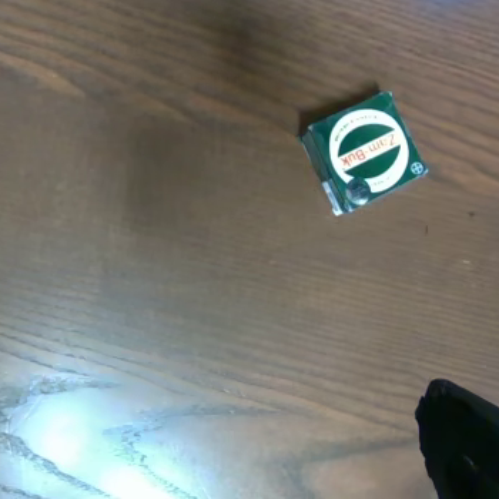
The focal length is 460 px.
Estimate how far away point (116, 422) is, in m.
0.301
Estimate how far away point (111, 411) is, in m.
0.301
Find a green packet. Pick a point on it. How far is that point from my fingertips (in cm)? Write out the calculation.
Where the fingertips would meet: pixel (188, 407), depth ≈ 9.5 cm
Green packet: pixel (362, 151), depth ≈ 30.6 cm
Forward = object depth - fingertip depth = 30.6 - 9.5 = 21.1 cm
Right of the fingertips ≈ 11.3 cm
Down from the fingertips ≈ -9.5 cm
Distance = sqrt(forward^2 + right^2 + down^2) = sqrt(21.1^2 + 11.3^2 + (-9.5)^2) = 25.8 cm
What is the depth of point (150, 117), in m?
0.316
